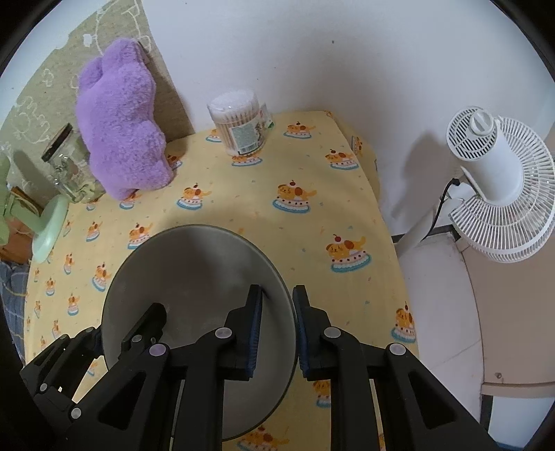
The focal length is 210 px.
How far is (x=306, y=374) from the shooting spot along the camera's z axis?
2.59 inches

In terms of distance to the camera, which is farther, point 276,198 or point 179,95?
point 179,95

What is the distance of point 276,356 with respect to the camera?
103mm

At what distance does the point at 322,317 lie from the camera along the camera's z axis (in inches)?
3.55

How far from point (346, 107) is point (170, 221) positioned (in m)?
0.314

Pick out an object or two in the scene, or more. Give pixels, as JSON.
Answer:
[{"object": "white floor fan", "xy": [500, 187]}]

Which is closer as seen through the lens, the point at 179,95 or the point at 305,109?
the point at 179,95

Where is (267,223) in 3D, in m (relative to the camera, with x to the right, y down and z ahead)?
(-0.008, -0.014, 0.206)

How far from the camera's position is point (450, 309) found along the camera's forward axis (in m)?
0.729

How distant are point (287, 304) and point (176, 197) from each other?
202mm

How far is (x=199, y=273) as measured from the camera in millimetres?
143

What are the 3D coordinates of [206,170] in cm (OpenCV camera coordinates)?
(-8.7, -8.4, 24.9)

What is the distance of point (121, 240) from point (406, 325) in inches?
12.93

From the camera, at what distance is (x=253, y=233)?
20.3 cm

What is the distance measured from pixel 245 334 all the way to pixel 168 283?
9.0cm

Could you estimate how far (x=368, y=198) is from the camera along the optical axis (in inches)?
8.08

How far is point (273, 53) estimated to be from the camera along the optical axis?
0.206 metres
